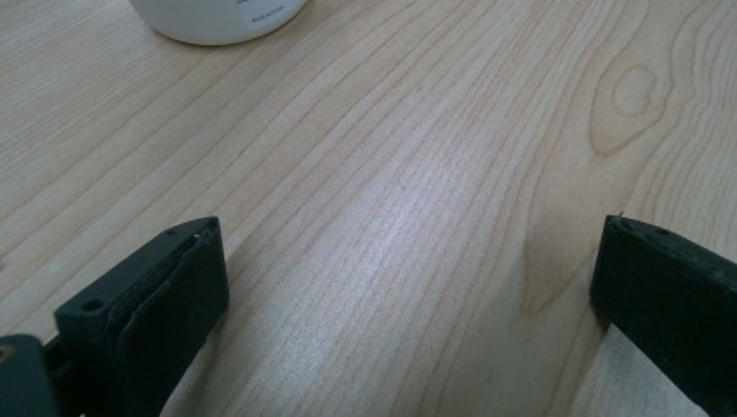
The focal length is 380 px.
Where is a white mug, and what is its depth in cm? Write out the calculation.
Location: (221, 19)
Opposite edges: (145, 22), (287, 22)
Size in the image = 287 − 145 = 142 px
Real size ≈ 4.9 cm
Depth = focal length × real size ÷ size in the image = 380 × 4.9 ÷ 142 = 13.1 cm
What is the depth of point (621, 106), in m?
0.123
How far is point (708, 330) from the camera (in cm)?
6.0
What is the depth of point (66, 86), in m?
0.128
